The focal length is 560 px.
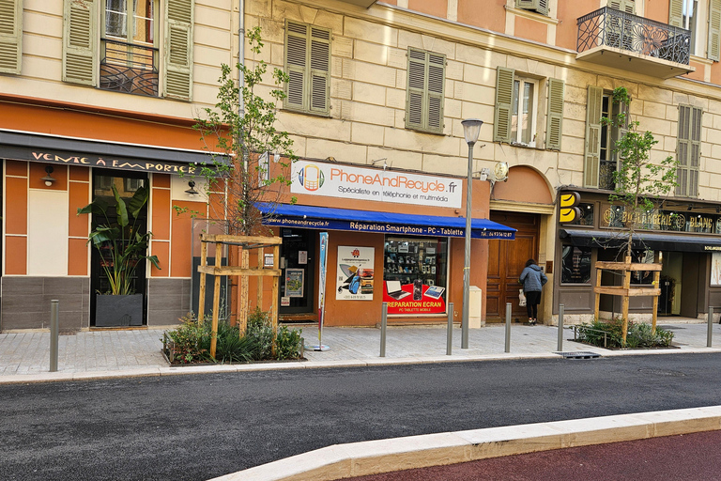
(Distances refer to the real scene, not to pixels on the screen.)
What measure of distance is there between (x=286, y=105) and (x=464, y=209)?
5141mm

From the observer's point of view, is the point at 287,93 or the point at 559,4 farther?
the point at 559,4

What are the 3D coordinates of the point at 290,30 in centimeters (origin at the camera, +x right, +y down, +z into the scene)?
(-152, -457, 1224)

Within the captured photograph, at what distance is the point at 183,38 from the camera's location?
36.9 ft

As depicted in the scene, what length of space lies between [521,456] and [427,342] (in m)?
6.50

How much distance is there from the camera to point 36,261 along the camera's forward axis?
33.6 ft

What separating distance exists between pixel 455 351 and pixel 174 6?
28.5 feet

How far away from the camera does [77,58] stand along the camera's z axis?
10.3 m

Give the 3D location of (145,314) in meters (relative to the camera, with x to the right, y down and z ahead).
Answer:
(-4.29, 1.47, 11.20)

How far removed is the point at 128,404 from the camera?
597 cm

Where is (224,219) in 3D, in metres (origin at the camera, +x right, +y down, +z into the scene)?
(-2.58, -0.40, 10.70)

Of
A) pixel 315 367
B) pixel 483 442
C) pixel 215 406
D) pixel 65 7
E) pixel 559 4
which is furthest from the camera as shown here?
pixel 559 4

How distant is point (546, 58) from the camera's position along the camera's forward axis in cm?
1517

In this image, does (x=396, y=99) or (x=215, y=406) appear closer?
(x=215, y=406)

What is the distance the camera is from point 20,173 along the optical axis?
10.1 metres

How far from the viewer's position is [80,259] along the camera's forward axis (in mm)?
10602

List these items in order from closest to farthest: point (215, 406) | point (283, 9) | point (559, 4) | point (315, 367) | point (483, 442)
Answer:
point (483, 442), point (215, 406), point (315, 367), point (283, 9), point (559, 4)

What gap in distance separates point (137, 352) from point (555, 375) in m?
6.45

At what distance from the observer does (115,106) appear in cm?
1060

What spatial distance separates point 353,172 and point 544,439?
866 centimetres

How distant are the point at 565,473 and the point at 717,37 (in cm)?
1842

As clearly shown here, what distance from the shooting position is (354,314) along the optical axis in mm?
13078

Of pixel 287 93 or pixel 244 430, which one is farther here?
pixel 287 93
